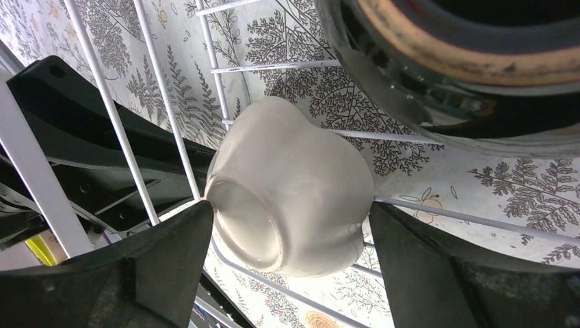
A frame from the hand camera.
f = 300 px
* **3D dist point column 412, row 194 to point column 407, row 266:** 6 cm.
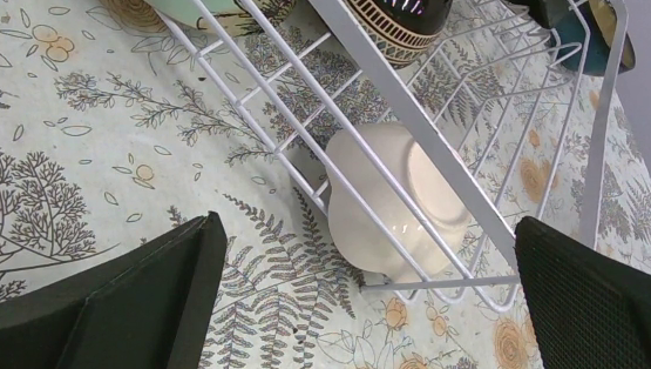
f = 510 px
* **3D dist point column 347, row 79 to point column 386, row 247:** 14 cm.
